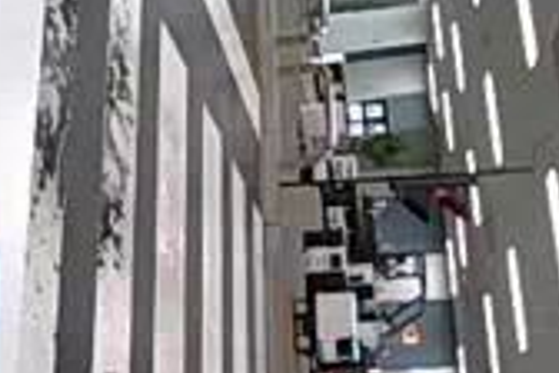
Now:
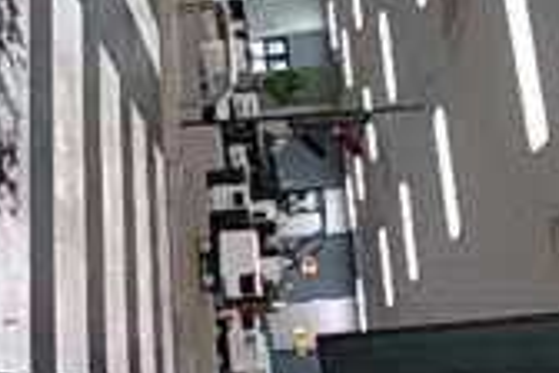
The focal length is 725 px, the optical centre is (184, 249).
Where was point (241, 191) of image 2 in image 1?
[338, 253]
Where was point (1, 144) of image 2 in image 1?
[108, 199]
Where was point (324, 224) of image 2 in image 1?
[424, 290]
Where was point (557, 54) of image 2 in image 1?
out of view
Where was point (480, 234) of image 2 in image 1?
out of view
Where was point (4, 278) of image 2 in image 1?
[106, 331]
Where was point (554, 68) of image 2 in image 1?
out of view
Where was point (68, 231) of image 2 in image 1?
[168, 287]
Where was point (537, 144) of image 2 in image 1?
out of view
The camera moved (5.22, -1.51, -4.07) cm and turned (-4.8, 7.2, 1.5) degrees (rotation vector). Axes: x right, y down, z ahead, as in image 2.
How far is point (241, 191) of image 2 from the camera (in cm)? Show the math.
In image 1: (338, 253)
Lens distortion: small
Corrected for the turn = (338, 253) rotated by (4.8, -7.2, -1.5) degrees = (244, 190)
Shift in x = 244 - 241 = 3 px, too small to triangulate
Depth ≈ 992.9 cm
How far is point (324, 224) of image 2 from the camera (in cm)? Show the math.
In image 1: (424, 290)
Lens distortion: small
Corrected for the turn = (424, 290) rotated by (4.8, -7.2, -1.5) degrees = (326, 224)
Shift in x = 326 - 324 = 2 px, too small to triangulate
Depth ≈ 1164.7 cm
